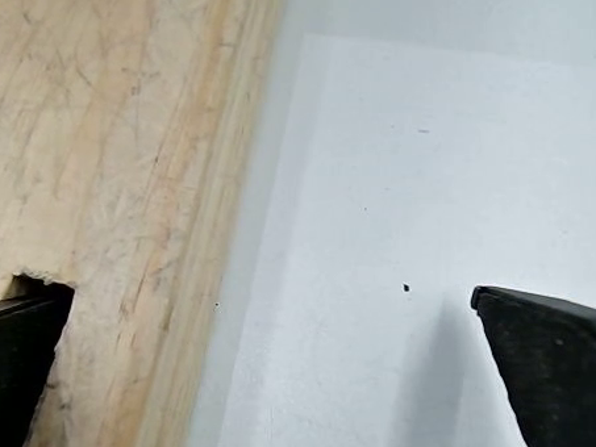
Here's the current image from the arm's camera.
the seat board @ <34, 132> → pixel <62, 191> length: 1.7 cm.
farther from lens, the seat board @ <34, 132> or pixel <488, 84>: Pixel <488, 84>.
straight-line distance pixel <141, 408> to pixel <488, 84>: 13.7 cm.
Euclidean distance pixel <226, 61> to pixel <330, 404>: 9.3 cm.
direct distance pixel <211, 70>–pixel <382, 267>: 7.0 cm.
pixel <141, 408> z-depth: 7.1 cm.
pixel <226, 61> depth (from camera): 10.9 cm.
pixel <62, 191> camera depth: 8.9 cm.
